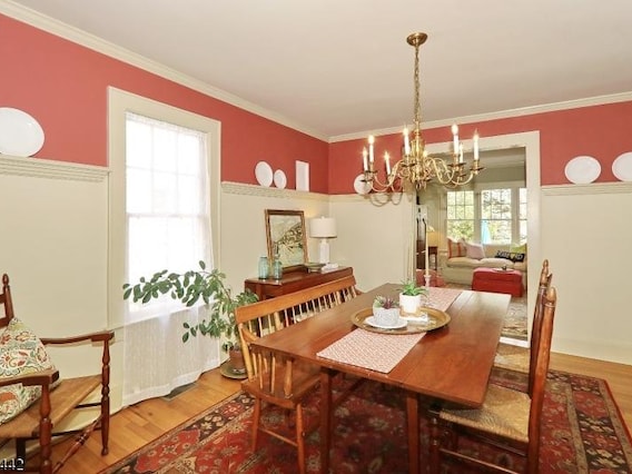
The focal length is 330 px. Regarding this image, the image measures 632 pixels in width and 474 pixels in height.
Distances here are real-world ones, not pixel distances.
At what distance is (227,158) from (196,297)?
4.41 feet

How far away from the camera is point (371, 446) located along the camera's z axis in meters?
2.00

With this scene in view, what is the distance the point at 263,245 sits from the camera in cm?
360

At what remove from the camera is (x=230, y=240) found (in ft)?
10.6

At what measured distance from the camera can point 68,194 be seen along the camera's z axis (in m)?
2.14

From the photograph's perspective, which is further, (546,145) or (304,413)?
(546,145)

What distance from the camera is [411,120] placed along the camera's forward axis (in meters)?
3.96

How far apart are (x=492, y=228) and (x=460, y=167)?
695 cm

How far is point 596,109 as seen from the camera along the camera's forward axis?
3257mm

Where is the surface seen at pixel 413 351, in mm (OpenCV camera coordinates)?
(451, 528, 1541)

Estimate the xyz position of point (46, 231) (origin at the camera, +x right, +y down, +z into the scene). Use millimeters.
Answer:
(-1637, -30, 2046)

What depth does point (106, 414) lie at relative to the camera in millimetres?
1980

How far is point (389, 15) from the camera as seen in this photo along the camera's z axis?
1.96 m

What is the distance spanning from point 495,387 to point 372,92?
8.49ft

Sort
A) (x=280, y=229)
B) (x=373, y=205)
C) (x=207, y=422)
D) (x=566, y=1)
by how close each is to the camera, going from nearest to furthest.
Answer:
(x=566, y=1)
(x=207, y=422)
(x=280, y=229)
(x=373, y=205)

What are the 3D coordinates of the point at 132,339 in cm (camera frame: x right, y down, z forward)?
(-137, 77, 251)

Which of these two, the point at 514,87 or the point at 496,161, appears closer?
the point at 514,87

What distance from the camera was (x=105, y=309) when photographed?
2.33m

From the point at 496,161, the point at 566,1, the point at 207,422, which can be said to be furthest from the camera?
the point at 496,161

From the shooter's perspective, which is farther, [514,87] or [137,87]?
[514,87]

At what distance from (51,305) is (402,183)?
355cm

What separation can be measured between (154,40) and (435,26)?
185cm

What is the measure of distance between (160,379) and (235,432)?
2.92 ft
